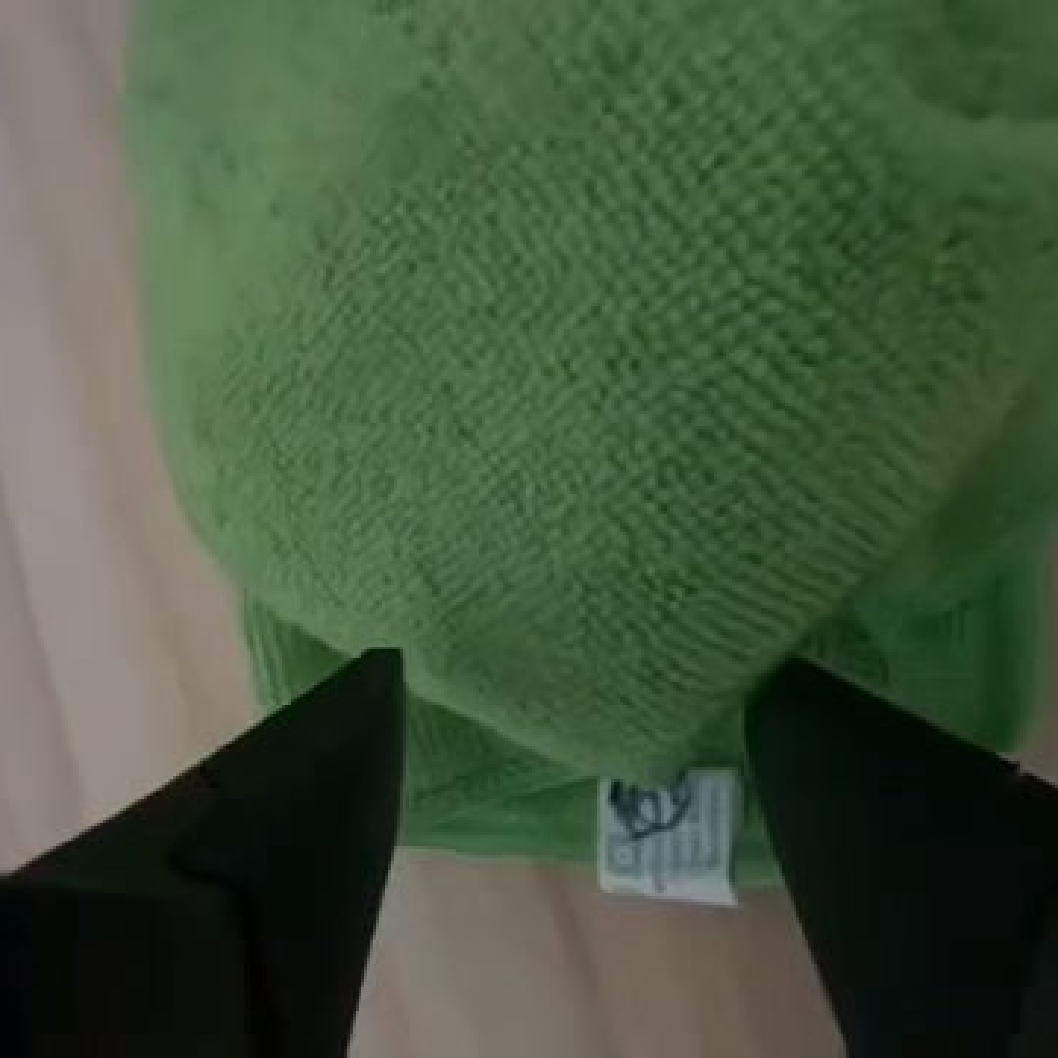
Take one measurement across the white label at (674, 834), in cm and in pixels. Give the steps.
Real size ≈ 1.7 cm
Edges: (598, 831), (733, 837)
Apparent size = √((733 − 598)² + (837 − 831)²) = 135 px
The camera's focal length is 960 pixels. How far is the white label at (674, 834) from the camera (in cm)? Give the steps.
Depth = focal length × real size ÷ apparent size = 960 × 1.7 ÷ 135 = 12.1 cm
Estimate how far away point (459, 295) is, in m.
0.095
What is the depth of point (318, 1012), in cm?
7.5
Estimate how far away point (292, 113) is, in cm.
9.6
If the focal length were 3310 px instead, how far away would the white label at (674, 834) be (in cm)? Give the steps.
Depth = focal length × real size ÷ apparent size = 3310 × 1.7 ÷ 135 = 41.7 cm
